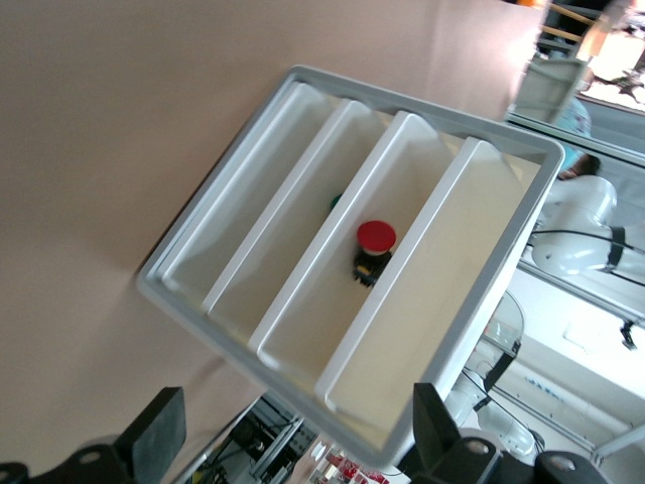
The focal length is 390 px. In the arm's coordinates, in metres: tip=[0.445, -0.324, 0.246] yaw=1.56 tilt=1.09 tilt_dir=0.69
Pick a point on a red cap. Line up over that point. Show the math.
Red cap: at (377, 236)
Spot straight below the gripper: (30, 173)
Error right in the image ≈ 0.198 m
Error up in the image ≈ -0.119 m
Image right, in the arm's axes = (cos(yaw), sin(yaw)) = (cos(1.56), sin(1.56)) = (0.011, 1.000)
Image up, in the arm's axes = (-sin(yaw), cos(yaw)) = (-1.000, 0.011)
Move = error right * image right + error up * image up = 0.198 * (0.011, 1.000) + (-0.119) * (-1.000, 0.011) = (0.121, 0.197) m
Goal = tip + move = (0.445, -0.324) + (0.121, 0.197) = (0.566, -0.127) m
Length of the move = sqrt(0.121^2 + 0.197^2) = 0.231 m
Lined up to begin with (within 0.02 m)? 0.231 >= 0.02, so no
